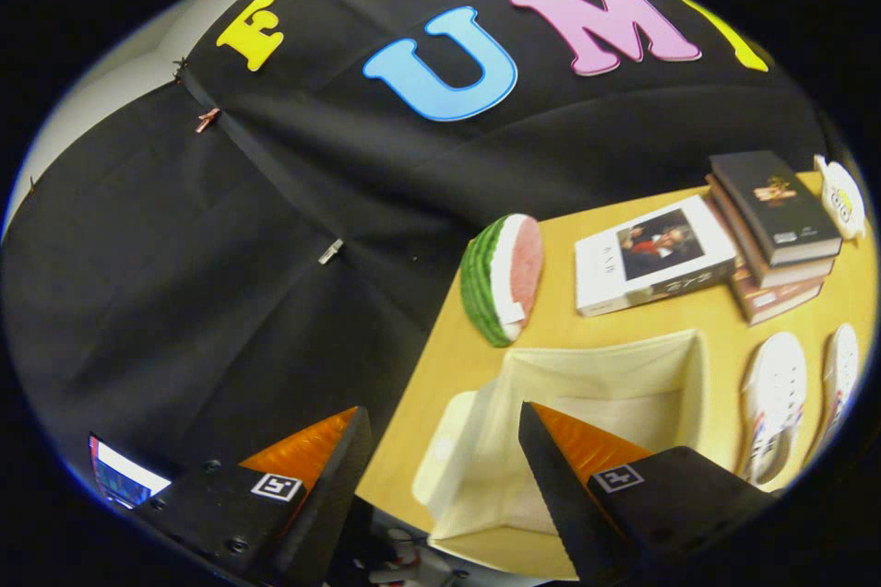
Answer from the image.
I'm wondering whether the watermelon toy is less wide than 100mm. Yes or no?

No

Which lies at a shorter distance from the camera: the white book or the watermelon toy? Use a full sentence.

Of the white book and the watermelon toy, the shallower in depth is the white book.

